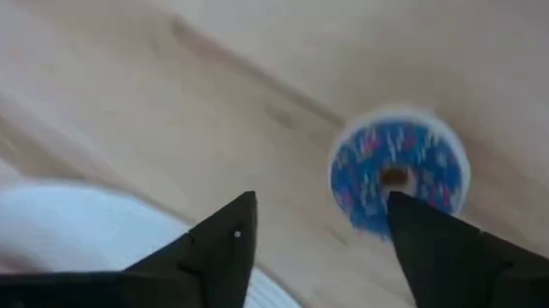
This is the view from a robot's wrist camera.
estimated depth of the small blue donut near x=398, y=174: 11 centimeters
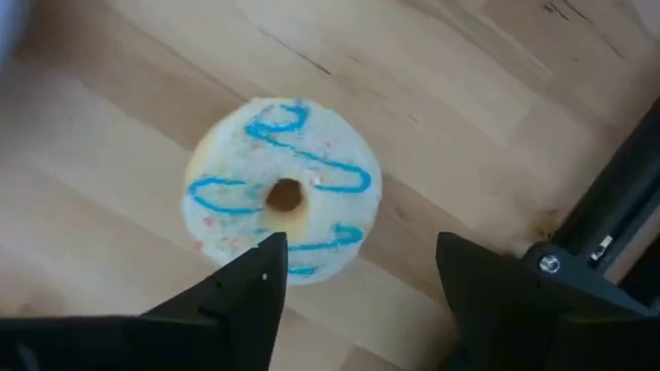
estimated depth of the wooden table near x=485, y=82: 16 centimeters
